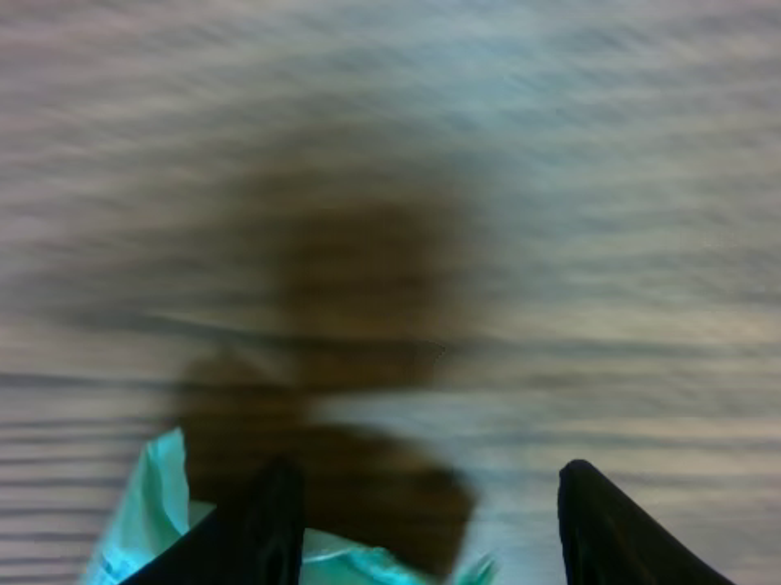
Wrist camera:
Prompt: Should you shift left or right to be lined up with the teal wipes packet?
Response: left

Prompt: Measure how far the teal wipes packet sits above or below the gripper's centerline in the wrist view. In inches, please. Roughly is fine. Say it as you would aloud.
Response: one inch down

